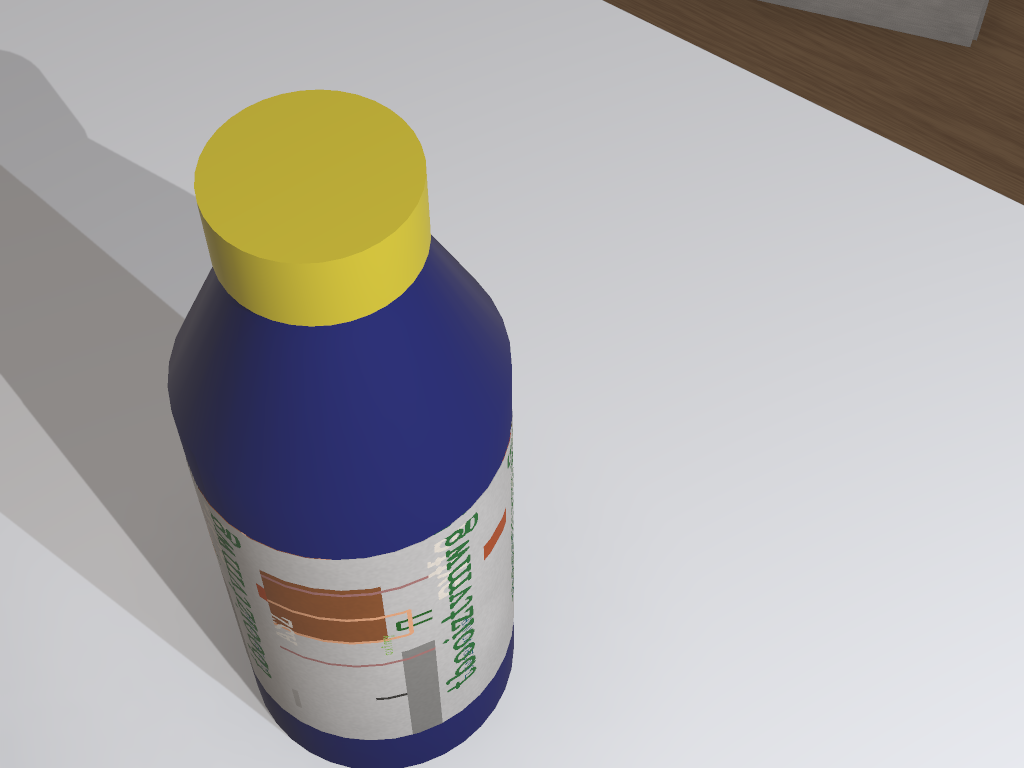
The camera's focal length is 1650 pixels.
Operator: Work out how far the spot at pixel <315, 719> is from the camera's viewpoint. I need it in mm.
Robot: That's 298 millimetres.
Operator: distance camera the bottle @ <349, 433>
I need it in mm.
Robot: Looks like 227 millimetres.
Operator: Can you tell how far the spot at pixel <421, 137> is from the camera in mm?
Robot: Roughly 406 millimetres from the viewpoint.
Operator: Could you estimate how far the spot at pixel <233, 142> is from the camera in mm?
Robot: Approximately 216 millimetres.
